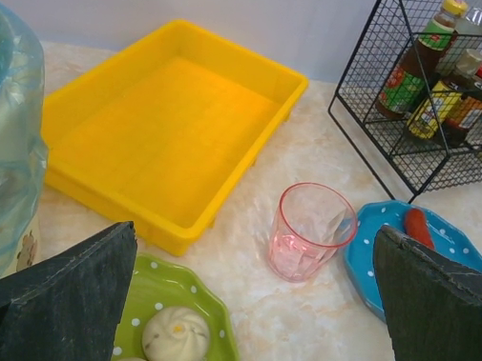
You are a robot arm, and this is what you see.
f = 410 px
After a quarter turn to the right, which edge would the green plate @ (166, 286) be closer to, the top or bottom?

top

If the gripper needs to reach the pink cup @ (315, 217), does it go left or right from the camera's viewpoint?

right

